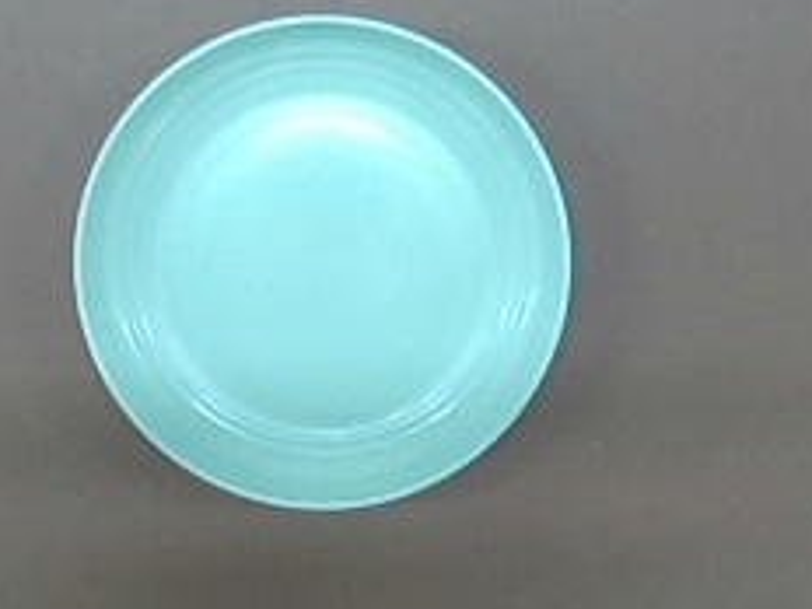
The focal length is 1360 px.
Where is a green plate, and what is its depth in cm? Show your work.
Pixel: (323, 260)
Edges: (147, 87), (498, 438)
Size in the image = √((498 − 147)² + (438 − 87)²) = 496 px
True size ≈ 19.8 cm
Distance from the camera = focal length × true size / size in the image = 1360 × 19.8 / 496 = 54.3 cm
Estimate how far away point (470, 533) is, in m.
0.573
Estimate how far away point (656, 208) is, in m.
0.562
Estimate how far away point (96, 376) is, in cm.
56.6
